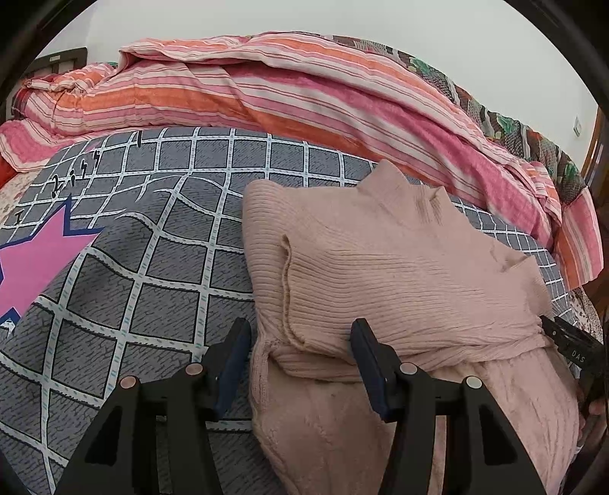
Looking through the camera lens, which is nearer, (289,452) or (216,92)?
(289,452)

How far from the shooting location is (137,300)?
4.19 inches

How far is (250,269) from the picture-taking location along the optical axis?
0.124m

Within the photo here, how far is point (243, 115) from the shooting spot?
273mm

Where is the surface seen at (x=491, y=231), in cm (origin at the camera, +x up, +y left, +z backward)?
(5.5, -32.4, -29.5)

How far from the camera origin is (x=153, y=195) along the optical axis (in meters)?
0.151

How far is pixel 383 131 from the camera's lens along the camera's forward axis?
11.21 inches

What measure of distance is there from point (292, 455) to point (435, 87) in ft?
1.851

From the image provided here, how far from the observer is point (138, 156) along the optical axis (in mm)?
193

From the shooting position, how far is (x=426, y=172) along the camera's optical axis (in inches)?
12.48

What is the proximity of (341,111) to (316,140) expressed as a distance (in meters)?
0.056

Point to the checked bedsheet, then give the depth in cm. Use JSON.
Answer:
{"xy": [152, 274], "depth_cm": 12.1}

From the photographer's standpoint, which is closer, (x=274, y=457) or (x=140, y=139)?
(x=274, y=457)

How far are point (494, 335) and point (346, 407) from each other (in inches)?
4.79

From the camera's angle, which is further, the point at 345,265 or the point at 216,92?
the point at 216,92

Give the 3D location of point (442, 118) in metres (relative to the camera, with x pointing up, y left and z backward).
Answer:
(0.230, -0.223, -0.263)

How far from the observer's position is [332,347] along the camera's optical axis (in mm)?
99
